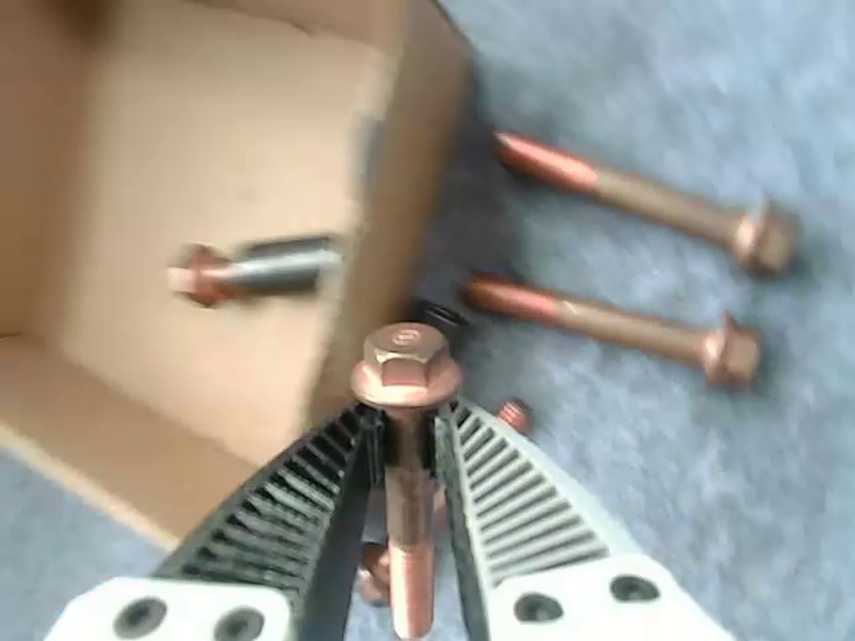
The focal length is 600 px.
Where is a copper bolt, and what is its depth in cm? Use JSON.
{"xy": [758, 234], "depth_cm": 14.1}
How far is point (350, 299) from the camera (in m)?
0.144
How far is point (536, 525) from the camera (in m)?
0.091
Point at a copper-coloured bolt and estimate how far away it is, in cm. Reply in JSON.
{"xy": [408, 374], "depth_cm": 11.6}
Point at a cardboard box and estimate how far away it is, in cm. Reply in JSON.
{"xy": [170, 123], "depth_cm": 21.4}
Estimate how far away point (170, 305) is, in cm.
21.9
